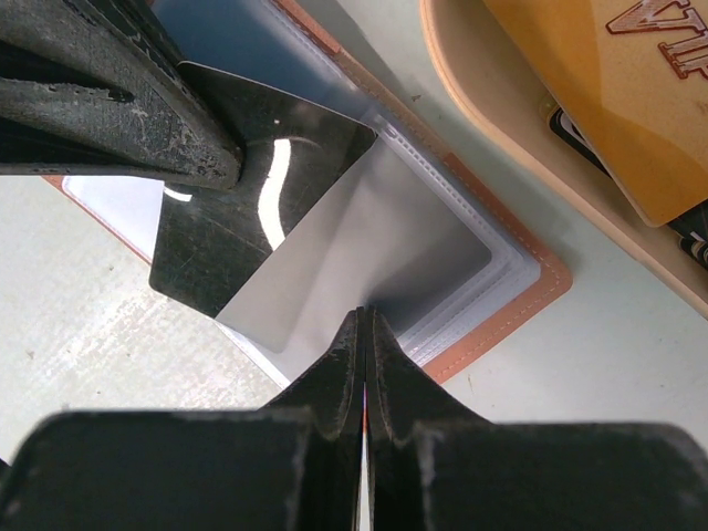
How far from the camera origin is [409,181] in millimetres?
132

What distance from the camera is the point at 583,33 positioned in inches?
4.32

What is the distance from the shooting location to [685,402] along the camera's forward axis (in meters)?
0.160

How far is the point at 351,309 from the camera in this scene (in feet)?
0.498

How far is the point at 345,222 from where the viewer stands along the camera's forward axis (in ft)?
0.464

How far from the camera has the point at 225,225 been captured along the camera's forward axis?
0.152 meters

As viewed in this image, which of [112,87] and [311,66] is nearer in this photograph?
[112,87]

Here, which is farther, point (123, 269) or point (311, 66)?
point (123, 269)

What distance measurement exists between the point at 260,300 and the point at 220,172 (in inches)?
1.78

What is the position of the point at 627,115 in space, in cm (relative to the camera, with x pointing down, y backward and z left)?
(-3.7, -11.4, -6.8)

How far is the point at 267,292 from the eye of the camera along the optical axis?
15.8 centimetres

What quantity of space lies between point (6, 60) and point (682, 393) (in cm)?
21.4

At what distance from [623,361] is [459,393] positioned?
0.058 meters

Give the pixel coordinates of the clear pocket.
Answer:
(417, 254)

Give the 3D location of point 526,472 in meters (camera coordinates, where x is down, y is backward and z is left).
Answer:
(0.014, -0.031, -0.011)

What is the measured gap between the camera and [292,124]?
0.133 metres

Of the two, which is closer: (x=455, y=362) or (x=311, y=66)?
(x=311, y=66)

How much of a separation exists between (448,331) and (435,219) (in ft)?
0.119
